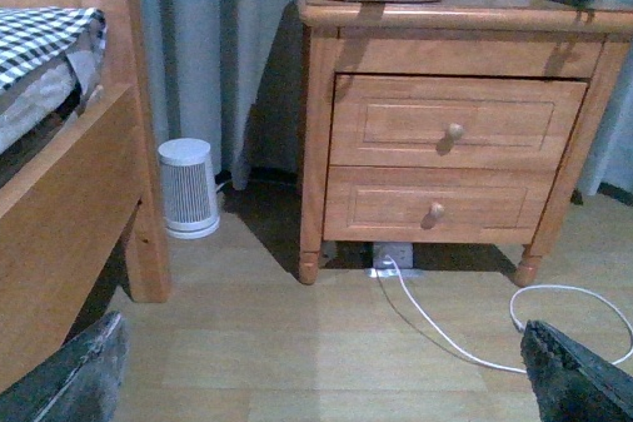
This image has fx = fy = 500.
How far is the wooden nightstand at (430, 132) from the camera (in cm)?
77.9
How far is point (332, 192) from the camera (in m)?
0.838
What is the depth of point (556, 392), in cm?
8.9
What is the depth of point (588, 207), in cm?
119.6
